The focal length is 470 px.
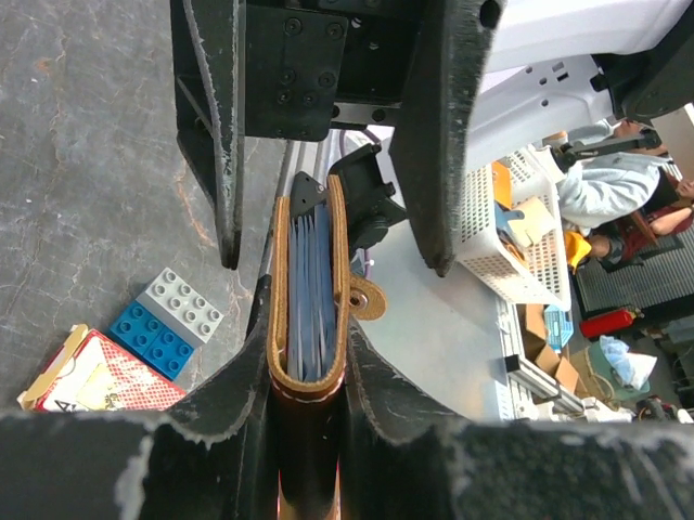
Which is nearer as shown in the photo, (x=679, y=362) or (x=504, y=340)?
(x=504, y=340)

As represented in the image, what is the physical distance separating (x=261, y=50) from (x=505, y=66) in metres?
0.22

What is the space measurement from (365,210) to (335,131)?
0.992 ft

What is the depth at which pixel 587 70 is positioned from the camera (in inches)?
14.85

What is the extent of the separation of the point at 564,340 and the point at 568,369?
17.3 cm

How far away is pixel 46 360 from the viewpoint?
0.31 meters

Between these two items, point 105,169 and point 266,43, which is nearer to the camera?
point 266,43

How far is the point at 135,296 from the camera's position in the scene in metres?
0.38

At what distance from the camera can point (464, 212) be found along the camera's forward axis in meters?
0.85

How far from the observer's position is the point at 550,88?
1.284 feet

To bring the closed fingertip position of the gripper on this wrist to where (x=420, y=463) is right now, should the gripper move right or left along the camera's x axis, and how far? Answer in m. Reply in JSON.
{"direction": "right", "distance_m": 0.018}

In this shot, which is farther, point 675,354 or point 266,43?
point 675,354

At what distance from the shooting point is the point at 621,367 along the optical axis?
2728 mm

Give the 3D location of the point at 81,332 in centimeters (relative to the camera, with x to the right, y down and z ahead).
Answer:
(-18.6, 5.1, 31.5)

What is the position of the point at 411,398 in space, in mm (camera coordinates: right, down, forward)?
(11, 24, 81)

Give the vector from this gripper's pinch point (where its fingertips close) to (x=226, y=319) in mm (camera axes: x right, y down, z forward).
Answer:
(-103, 37, 291)

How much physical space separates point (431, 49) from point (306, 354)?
11.2 centimetres

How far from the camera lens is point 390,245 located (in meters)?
0.71

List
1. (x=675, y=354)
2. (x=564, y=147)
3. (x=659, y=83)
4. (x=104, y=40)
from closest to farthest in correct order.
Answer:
(x=659, y=83), (x=104, y=40), (x=564, y=147), (x=675, y=354)

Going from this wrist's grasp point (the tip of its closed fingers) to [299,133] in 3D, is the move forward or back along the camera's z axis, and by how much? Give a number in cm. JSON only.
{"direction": "forward", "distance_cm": 4.6}

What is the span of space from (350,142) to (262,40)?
0.56 meters

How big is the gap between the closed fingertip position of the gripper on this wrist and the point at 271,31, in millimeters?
103

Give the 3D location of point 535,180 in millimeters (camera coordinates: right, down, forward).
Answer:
(407, -174, 1049)

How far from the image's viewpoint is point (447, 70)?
0.472ft

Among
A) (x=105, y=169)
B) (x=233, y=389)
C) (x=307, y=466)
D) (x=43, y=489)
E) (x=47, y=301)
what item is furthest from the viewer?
(x=105, y=169)

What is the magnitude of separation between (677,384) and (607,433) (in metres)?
5.46

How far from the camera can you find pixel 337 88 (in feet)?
0.64
